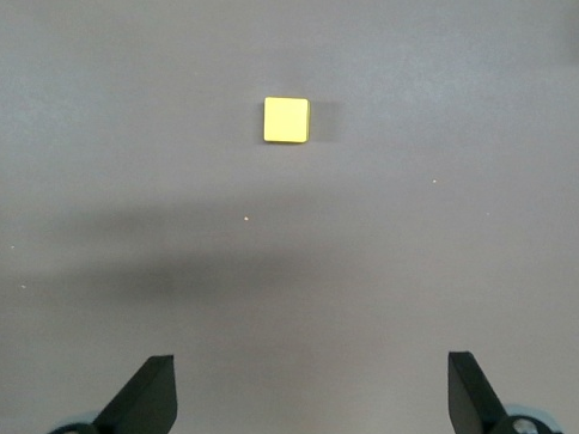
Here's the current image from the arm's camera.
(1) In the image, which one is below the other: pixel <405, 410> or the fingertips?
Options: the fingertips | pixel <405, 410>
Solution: pixel <405, 410>
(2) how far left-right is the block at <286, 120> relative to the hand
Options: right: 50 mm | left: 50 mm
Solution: left: 50 mm
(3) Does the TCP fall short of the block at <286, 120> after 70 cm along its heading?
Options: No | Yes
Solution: No
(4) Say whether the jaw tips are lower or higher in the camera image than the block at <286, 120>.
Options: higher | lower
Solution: lower
